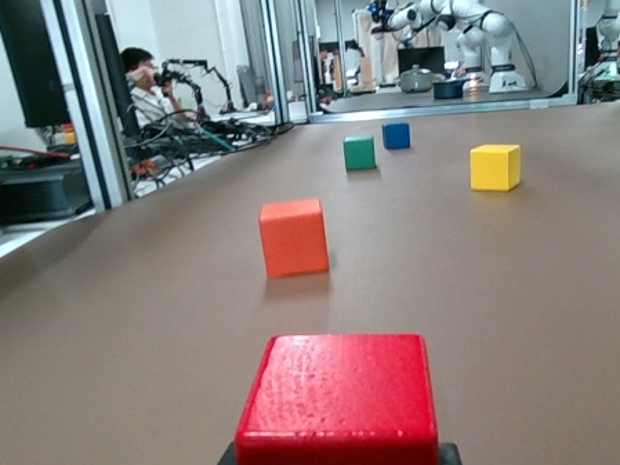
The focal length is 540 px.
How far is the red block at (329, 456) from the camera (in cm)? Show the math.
Physical span ≈ 4.7 cm
Opposite edges: (236, 456), (437, 456)
Span in the image = 437 - 236 = 201 px
Depth = focal length * physical span / span in the image = 540 * 4.7 / 201 = 12.6 cm
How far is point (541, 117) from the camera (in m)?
1.44
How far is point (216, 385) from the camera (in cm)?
27.5
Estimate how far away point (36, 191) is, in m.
0.72
